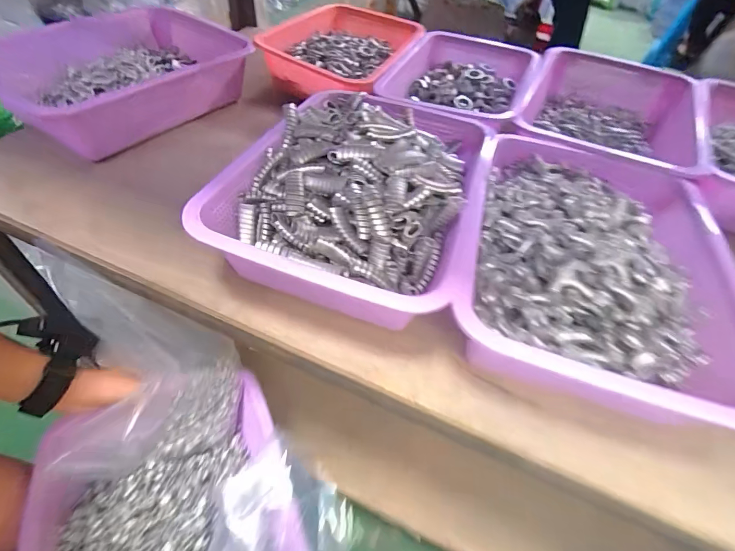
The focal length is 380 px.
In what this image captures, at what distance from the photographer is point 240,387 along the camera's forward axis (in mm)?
500

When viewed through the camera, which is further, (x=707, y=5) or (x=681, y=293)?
(x=707, y=5)

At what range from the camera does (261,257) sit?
0.28m

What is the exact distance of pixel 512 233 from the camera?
1.116 feet

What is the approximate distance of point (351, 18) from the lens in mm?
683

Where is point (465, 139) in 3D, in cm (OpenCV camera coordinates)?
(11.5, -15.9, 44.9)

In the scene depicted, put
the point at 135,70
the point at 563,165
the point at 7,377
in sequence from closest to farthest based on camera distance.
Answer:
the point at 7,377, the point at 563,165, the point at 135,70

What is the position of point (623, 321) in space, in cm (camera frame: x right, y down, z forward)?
(18.5, 3.3, 27.7)

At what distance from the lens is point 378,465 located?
0.61 metres

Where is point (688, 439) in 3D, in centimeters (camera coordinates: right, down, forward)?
(25.0, 12.8, 29.9)

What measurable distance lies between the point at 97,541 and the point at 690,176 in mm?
691

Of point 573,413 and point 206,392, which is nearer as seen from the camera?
point 573,413

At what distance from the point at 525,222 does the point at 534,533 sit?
458 millimetres

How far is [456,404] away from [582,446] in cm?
9.5

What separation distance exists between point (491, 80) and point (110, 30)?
554mm

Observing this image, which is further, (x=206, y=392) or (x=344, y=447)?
(x=344, y=447)

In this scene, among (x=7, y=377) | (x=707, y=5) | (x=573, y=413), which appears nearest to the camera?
(x=573, y=413)

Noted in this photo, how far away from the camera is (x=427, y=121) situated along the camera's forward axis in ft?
1.52

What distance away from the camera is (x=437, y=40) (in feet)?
2.09

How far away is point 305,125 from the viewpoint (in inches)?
15.80

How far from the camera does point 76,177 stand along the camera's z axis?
1.407 ft

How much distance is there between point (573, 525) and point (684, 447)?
1.029 ft

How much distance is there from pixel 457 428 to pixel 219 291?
0.24 m
